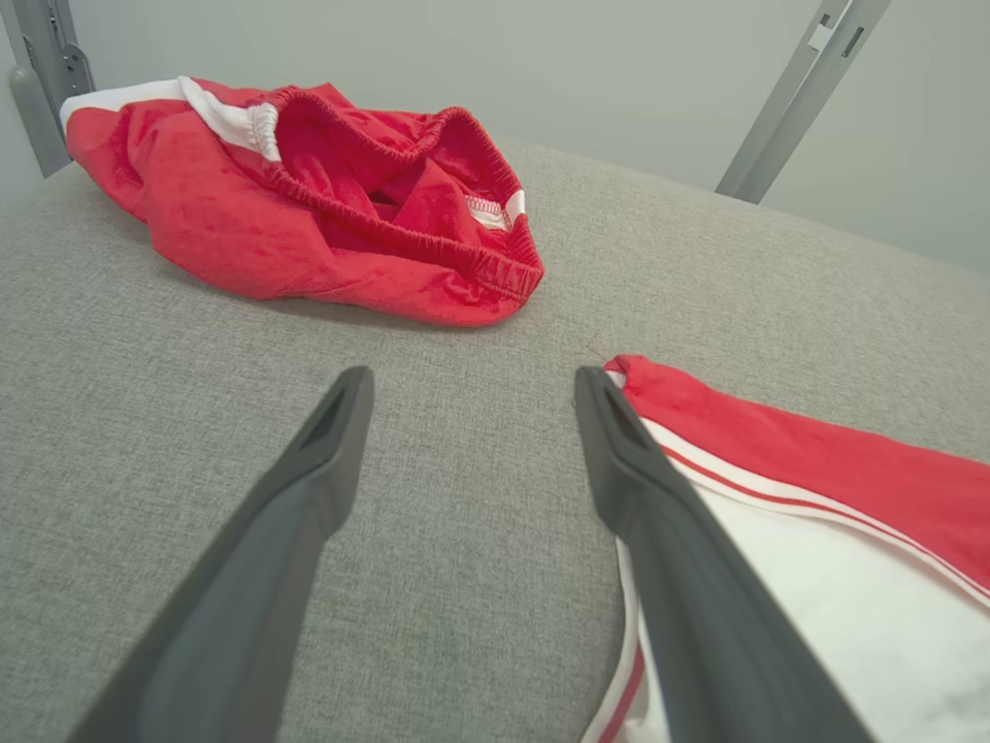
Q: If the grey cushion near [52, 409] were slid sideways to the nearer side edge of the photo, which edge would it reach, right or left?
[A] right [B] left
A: [B]
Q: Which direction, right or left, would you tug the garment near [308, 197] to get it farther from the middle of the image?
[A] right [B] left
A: [B]
